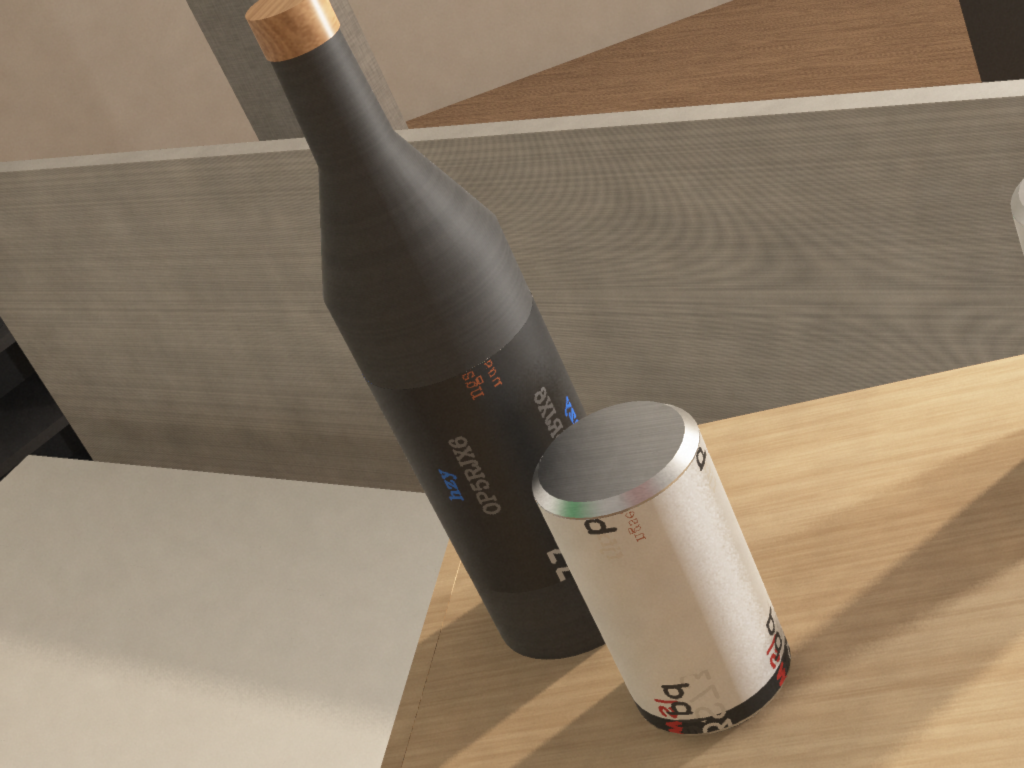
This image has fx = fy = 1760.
further back: the can at pixel (663, 566) or the spot at pixel (18, 322) = spot at pixel (18, 322)
lens-to-bottle at pixel (436, 331) distance (centimeters) = 67.1
depth reading for the spot at pixel (580, 414) (centimeters) = 72.9
depth at the spot at pixel (336, 723) (centimeters) = 134.9
Euclidean the spot at pixel (336, 723)–the can at pixel (663, 566) (centimeters) = 76.1
the spot at pixel (394, 346) depth value (centimeters) = 67.6
camera range to the spot at pixel (454, 11) (centimeters) = 412.9
the bottle at pixel (436, 331) to the spot at pixel (1017, 18) straight line (centimeters) = 234.2
